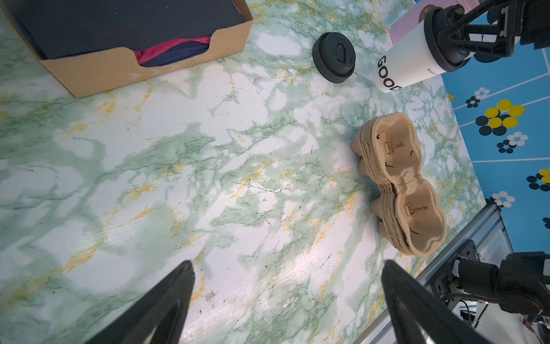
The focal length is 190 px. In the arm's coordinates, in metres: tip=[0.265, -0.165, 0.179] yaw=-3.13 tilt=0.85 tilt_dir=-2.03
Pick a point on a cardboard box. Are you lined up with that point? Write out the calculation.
Cardboard box: pixel (98, 71)
Going straight down, the gripper lands at: (222, 238)
Error right in the image ≈ -0.133 m
Error up in the image ≈ 0.149 m
Image right, in the arm's axes = (cos(yaw), sin(yaw)) = (cos(-3.13), sin(-3.13)) = (-1.000, -0.012)
Image up, in the arm's axes = (-sin(yaw), cos(yaw)) = (0.012, -1.000)
Move = error right · image right + error up · image up = -0.133 · (-1.000, -0.012) + 0.149 · (0.012, -1.000) = (0.135, -0.147) m
Target = tip + move = (0.265, -0.165) + (0.135, -0.147) = (0.400, -0.312) m
Length of the move = √(0.135² + (-0.147)²) = 0.200 m
Lined up (within 0.02 m)? 0.200 ≥ 0.02, so no
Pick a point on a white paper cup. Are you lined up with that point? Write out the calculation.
White paper cup: pixel (402, 65)
Going straight down, the gripper lands at: (222, 238)
Error right in the image ≈ 0.246 m
Error up in the image ≈ 0.246 m
Image right, in the arm's axes = (cos(yaw), sin(yaw)) = (cos(-3.13), sin(-3.13)) = (-1.000, -0.012)
Image up, in the arm's axes = (-sin(yaw), cos(yaw)) = (0.012, -1.000)
Move = error right · image right + error up · image up = 0.246 · (-1.000, -0.012) + 0.246 · (0.012, -1.000) = (-0.243, -0.249) m
Target = tip + move = (0.265, -0.165) + (-0.243, -0.249) = (0.022, -0.414) m
Length of the move = √((-0.243)² + (-0.249)²) = 0.348 m
Lined up (within 0.02 m)? 0.348 ≥ 0.02, so no
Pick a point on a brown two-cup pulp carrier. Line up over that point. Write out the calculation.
Brown two-cup pulp carrier: pixel (402, 184)
Going straight down, the gripper lands at: (222, 238)
Error right in the image ≈ 0.258 m
Error up in the image ≈ 0.069 m
Image right, in the arm's axes = (cos(yaw), sin(yaw)) = (cos(-3.13), sin(-3.13)) = (-1.000, -0.012)
Image up, in the arm's axes = (-sin(yaw), cos(yaw)) = (0.012, -1.000)
Move = error right · image right + error up · image up = 0.258 · (-1.000, -0.012) + 0.069 · (0.012, -1.000) = (-0.257, -0.072) m
Target = tip + move = (0.265, -0.165) + (-0.257, -0.072) = (0.008, -0.237) m
Length of the move = √((-0.257)² + (-0.072)²) = 0.267 m
Already lined up (within 0.02 m)? 0.267 ≥ 0.02, so no
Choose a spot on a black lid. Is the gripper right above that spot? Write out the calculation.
Black lid: pixel (441, 44)
Going straight down, the gripper lands at: (222, 238)
Error right in the image ≈ 0.241 m
Error up in the image ≈ 0.234 m
Image right, in the arm's axes = (cos(yaw), sin(yaw)) = (cos(-3.13), sin(-3.13)) = (-1.000, -0.012)
Image up, in the arm's axes = (-sin(yaw), cos(yaw)) = (0.012, -1.000)
Move = error right · image right + error up · image up = 0.241 · (-1.000, -0.012) + 0.234 · (0.012, -1.000) = (-0.238, -0.237) m
Target = tip + move = (0.265, -0.165) + (-0.238, -0.237) = (0.027, -0.402) m
Length of the move = √((-0.238)² + (-0.237)²) = 0.336 m
Lined up (within 0.02 m)? 0.336 ≥ 0.02, so no
